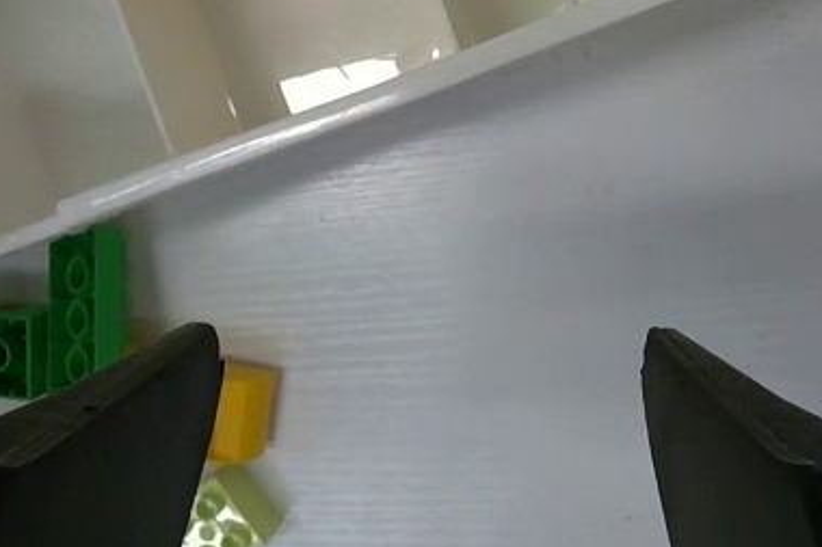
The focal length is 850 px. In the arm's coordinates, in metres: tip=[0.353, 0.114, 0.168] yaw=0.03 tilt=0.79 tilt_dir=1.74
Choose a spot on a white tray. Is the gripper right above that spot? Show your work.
White tray: at (16, 31)
Where the gripper would land: (506, 250)
Offset right in the image ≈ -0.180 m
Offset up in the image ≈ 0.078 m
Image right, in the arm's axes = (cos(yaw), sin(yaw)) = (cos(0.03), sin(0.03)) = (1.000, 0.030)
Image up, in the arm's axes = (-sin(yaw), cos(yaw)) = (-0.030, 1.000)
Move = offset right × image right + offset up × image up = -0.180 × (1.000, 0.030) + 0.078 × (-0.030, 1.000) = (-0.182, 0.073) m
Target = tip + move = (0.353, 0.114) + (-0.182, 0.073) = (0.171, 0.187) m
Length of the move = √((-0.182)² + 0.073²) = 0.196 m
Lined up (within 0.02 m)? 0.196 ≥ 0.02, so no
